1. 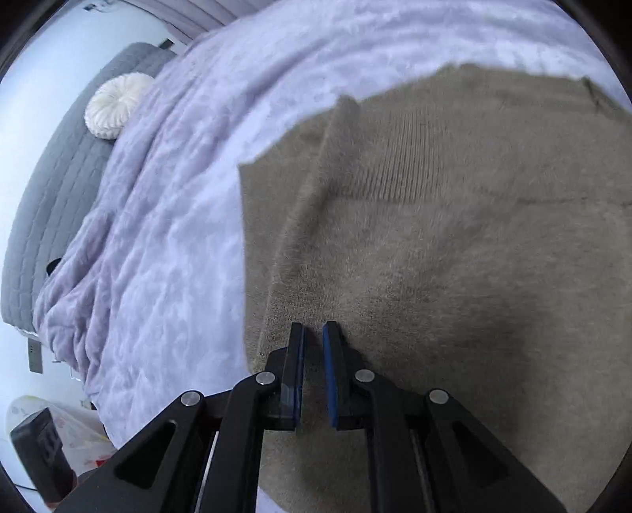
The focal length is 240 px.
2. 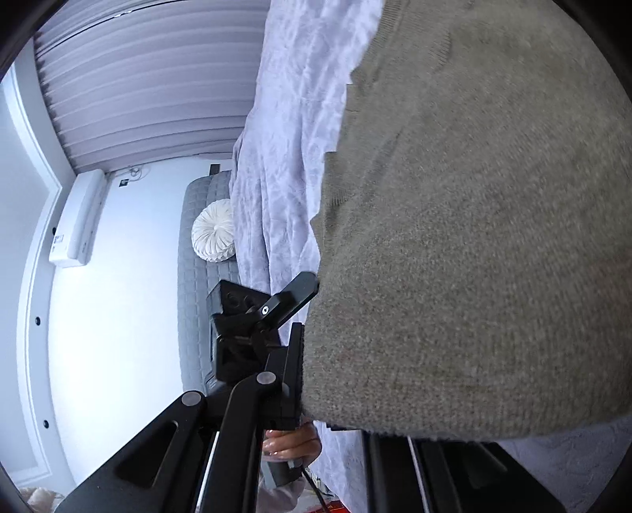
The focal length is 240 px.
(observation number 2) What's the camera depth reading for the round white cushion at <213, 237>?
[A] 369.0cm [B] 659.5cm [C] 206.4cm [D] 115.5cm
[D]
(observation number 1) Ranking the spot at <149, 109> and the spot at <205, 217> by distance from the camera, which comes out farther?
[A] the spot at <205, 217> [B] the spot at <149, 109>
[B]
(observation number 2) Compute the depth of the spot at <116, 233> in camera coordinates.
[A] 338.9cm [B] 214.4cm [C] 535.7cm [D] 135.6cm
[D]
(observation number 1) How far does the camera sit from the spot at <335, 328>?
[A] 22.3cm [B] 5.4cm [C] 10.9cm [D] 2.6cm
[C]
